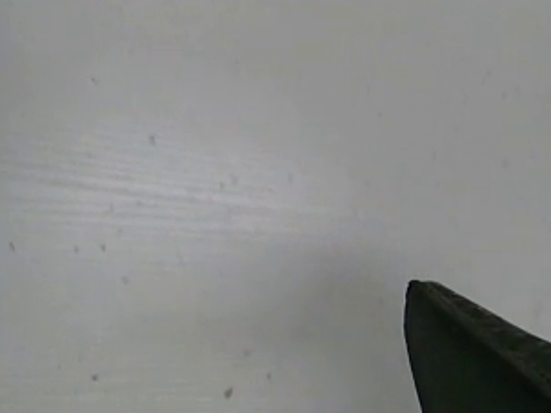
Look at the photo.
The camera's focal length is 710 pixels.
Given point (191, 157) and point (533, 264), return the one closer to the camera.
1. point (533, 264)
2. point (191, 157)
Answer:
2. point (191, 157)
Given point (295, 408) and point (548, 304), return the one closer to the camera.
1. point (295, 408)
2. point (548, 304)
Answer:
1. point (295, 408)
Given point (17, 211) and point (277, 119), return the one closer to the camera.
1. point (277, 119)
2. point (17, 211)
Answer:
2. point (17, 211)
